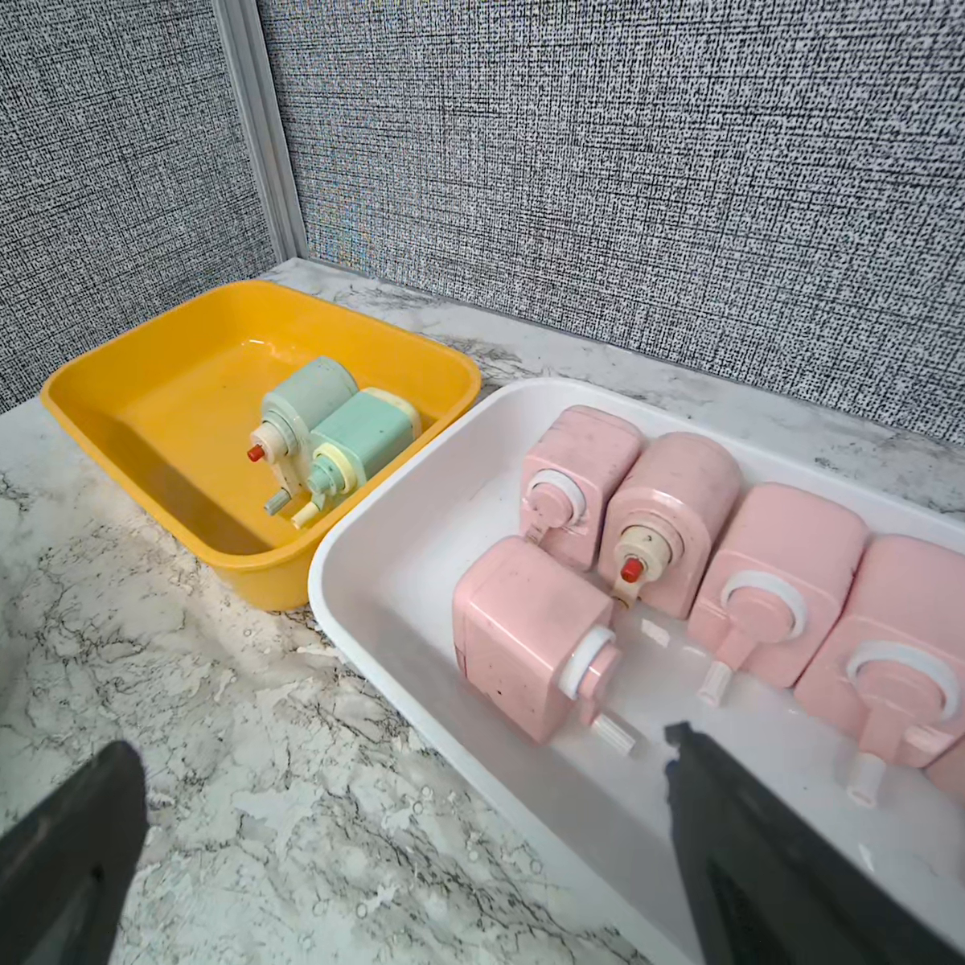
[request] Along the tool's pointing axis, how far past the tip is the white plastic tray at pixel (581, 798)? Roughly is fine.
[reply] approx. 11 cm
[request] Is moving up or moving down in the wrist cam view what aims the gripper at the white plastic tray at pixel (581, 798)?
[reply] down
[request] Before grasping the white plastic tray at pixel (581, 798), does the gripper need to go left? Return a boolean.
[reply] false
